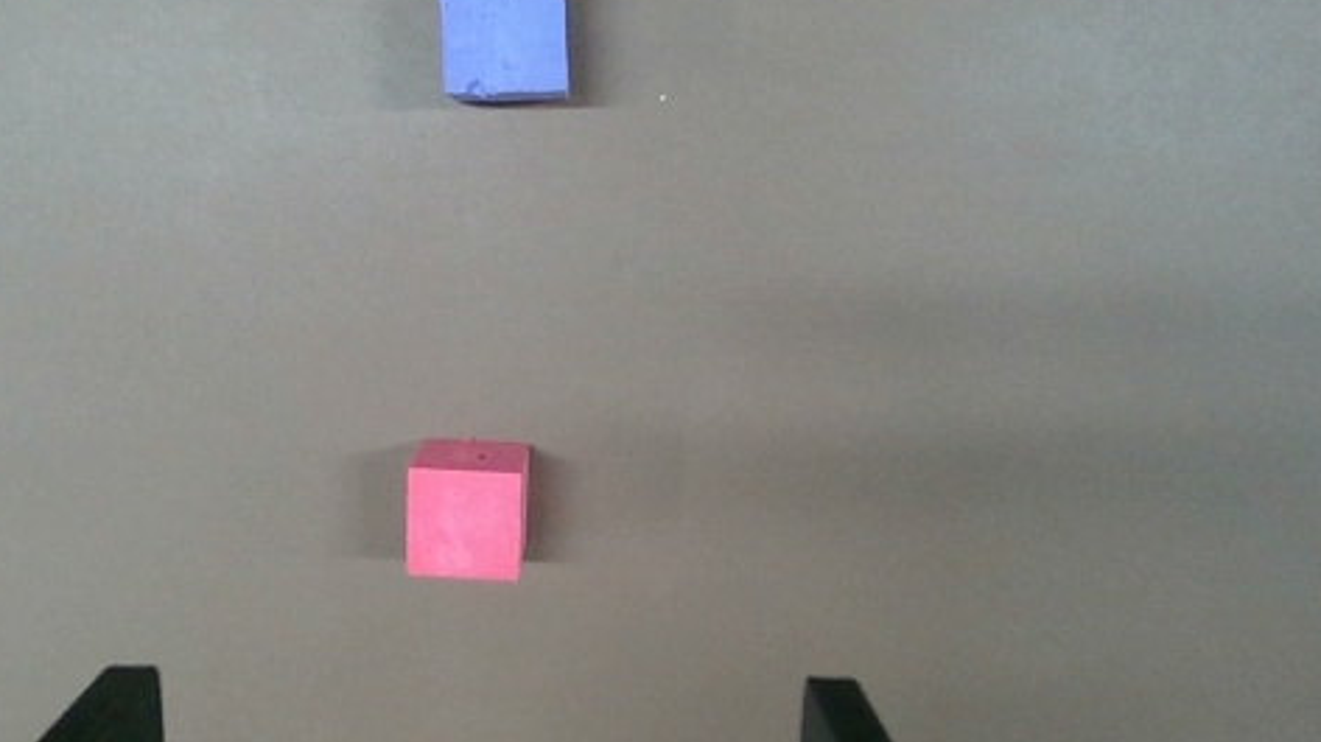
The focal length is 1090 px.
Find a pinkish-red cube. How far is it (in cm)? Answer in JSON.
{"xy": [468, 508], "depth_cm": 56.6}
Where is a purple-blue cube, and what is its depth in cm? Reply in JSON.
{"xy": [502, 35], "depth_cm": 53.1}
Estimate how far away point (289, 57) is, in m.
0.590
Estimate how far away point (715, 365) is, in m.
0.609
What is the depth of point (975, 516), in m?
0.617
